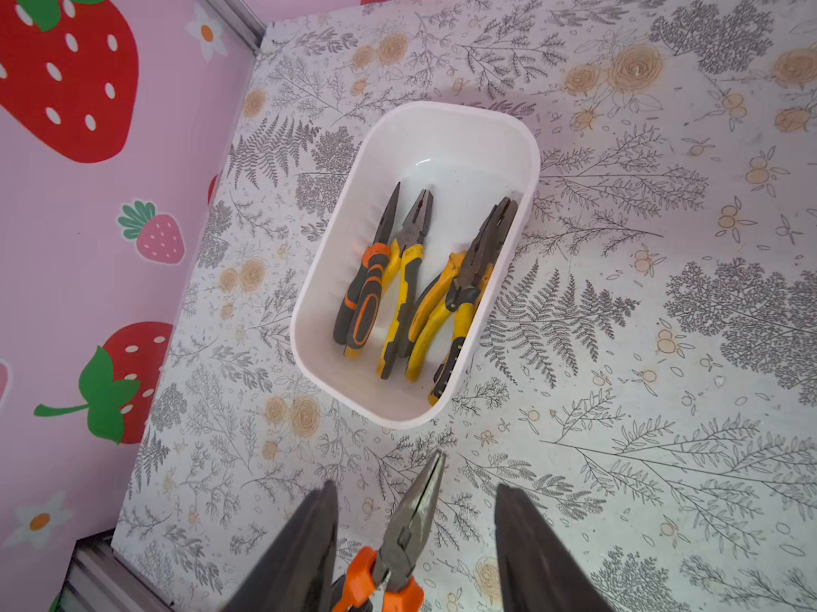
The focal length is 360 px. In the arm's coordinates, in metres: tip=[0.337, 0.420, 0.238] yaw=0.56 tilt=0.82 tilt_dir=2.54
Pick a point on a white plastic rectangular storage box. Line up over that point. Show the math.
White plastic rectangular storage box: at (462, 152)
Going straight down, the gripper lands at: (516, 450)
Gap right in the picture ≈ -0.030 m
Gap up in the picture ≈ 0.254 m
Picture right, in the arm's axes = (cos(yaw), sin(yaw)) = (cos(0.56), sin(0.56)) = (0.847, 0.531)
Picture up, in the arm's axes = (-sin(yaw), cos(yaw)) = (-0.531, 0.847)
Move = gap right * picture right + gap up * picture up = -0.030 * (0.847, 0.531) + 0.254 * (-0.531, 0.847) = (-0.160, 0.199) m
Target = tip + move = (0.337, 0.420) + (-0.160, 0.199) = (0.177, 0.619) m
Distance to move = sqrt((-0.160)^2 + 0.199^2) = 0.255 m
Lined up before moving (within 0.02 m)? 0.255 >= 0.02, so no
